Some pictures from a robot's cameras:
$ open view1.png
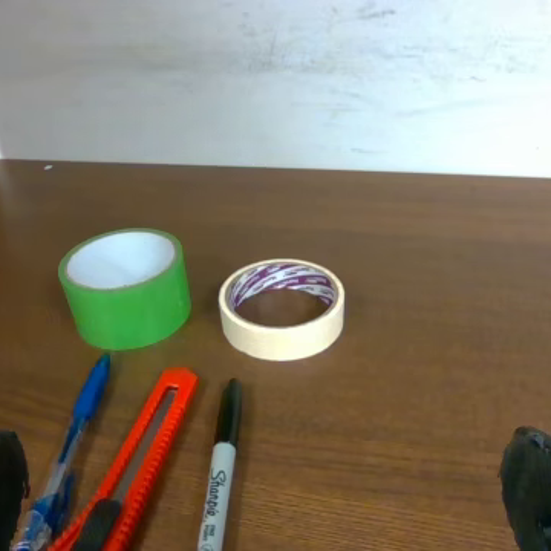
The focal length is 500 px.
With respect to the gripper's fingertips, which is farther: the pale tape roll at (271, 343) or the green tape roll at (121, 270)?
the green tape roll
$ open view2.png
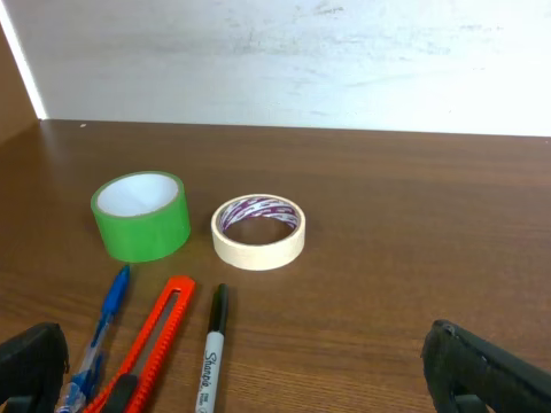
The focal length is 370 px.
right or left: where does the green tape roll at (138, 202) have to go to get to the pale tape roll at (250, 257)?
right
